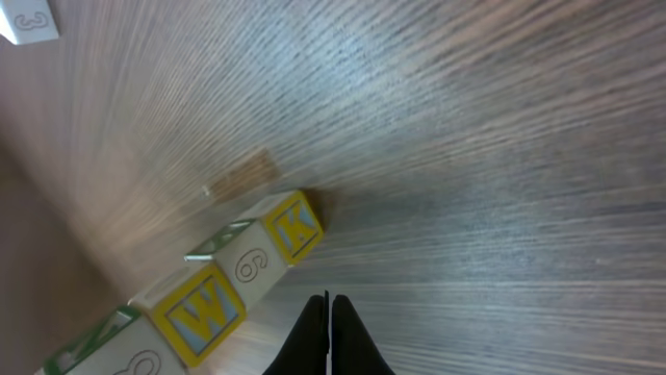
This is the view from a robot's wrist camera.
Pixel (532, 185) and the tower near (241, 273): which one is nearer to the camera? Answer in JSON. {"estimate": "pixel (532, 185)"}
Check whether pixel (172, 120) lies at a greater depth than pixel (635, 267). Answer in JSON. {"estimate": true}
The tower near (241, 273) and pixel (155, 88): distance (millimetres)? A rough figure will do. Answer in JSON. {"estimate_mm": 146}
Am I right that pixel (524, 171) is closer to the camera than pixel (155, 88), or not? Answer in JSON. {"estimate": true}
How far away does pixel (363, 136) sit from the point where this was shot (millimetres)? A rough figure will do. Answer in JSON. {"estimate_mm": 140}
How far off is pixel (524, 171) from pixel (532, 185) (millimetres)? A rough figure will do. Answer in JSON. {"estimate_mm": 6}
